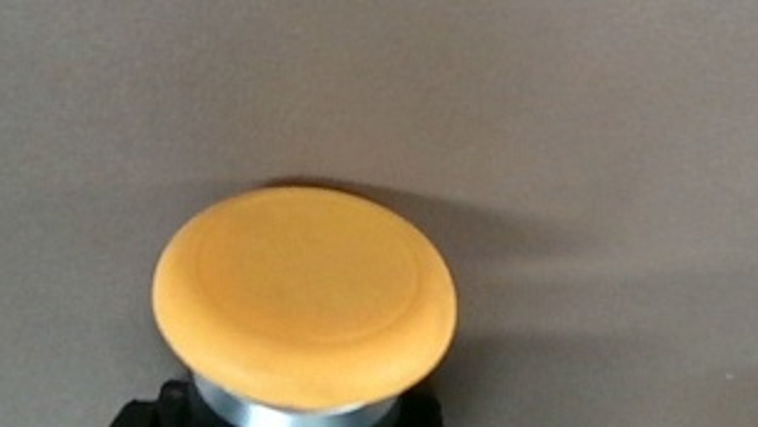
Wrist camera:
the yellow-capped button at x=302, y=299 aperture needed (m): 0.039
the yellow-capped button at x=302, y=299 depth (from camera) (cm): 11.8
